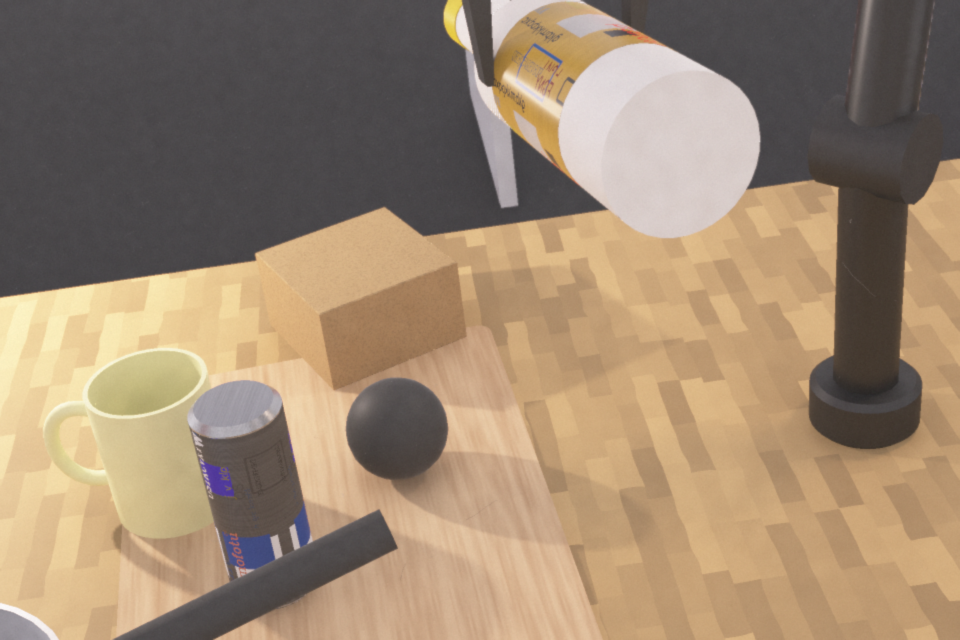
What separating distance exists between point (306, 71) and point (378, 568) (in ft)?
10.378

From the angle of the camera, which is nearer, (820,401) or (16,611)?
(16,611)

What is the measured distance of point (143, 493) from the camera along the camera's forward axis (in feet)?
2.948

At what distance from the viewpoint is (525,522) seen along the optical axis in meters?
0.893

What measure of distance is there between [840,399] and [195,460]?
40.9 cm

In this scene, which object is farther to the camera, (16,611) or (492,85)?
(16,611)

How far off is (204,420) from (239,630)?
136 mm

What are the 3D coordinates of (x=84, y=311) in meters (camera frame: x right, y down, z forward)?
(-0.326, -0.007, 1.184)

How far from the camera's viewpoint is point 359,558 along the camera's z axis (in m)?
0.710

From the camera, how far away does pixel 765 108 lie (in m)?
3.382

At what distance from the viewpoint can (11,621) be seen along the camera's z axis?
73.4 cm

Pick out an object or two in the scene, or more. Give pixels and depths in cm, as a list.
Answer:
- can (249, 474): 79.3 cm
- ball (396, 428): 90.1 cm

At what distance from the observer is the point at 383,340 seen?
41.09 inches

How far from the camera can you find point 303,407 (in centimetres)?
102.6

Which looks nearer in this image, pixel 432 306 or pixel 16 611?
pixel 16 611

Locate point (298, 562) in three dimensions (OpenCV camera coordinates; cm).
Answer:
(-8.9, 11.9, 70.6)

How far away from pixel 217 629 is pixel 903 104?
1.551 feet

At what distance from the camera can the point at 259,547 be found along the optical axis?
0.819 metres
